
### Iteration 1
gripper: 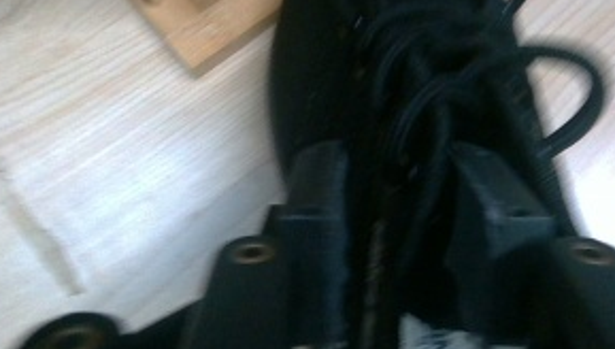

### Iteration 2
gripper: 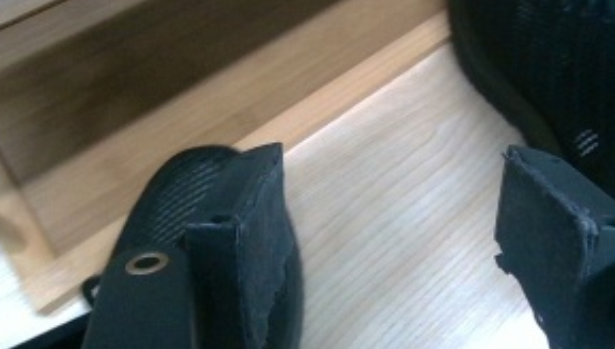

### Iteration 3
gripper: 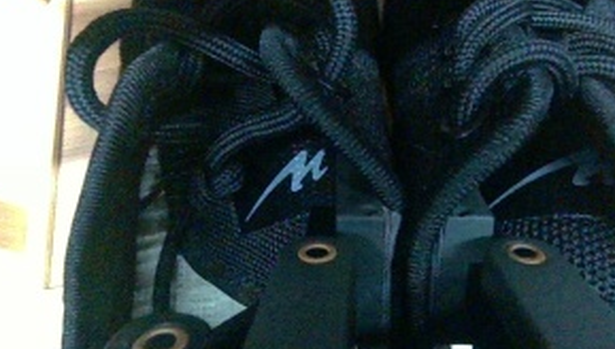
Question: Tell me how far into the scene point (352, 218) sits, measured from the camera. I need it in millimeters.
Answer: 82 mm

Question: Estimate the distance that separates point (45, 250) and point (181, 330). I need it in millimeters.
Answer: 163 mm

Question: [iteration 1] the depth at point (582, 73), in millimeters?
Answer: 210 mm

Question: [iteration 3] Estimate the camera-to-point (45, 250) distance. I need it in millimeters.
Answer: 198 mm

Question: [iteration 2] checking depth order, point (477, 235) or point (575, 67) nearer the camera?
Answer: point (575, 67)

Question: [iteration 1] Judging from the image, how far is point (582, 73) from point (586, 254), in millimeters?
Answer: 179 mm

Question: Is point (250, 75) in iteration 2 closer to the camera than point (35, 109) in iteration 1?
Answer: no

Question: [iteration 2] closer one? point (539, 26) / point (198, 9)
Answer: point (539, 26)

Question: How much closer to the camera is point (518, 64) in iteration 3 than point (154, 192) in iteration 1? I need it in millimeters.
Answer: 118 mm

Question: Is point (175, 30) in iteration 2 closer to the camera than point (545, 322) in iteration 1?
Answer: no

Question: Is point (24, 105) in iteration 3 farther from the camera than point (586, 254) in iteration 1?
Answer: yes

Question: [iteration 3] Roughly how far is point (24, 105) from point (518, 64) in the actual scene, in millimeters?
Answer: 228 mm

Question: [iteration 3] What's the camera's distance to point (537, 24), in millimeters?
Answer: 88 mm

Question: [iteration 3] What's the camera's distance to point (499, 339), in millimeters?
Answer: 66 mm

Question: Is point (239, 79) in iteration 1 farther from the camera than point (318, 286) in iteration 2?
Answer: no

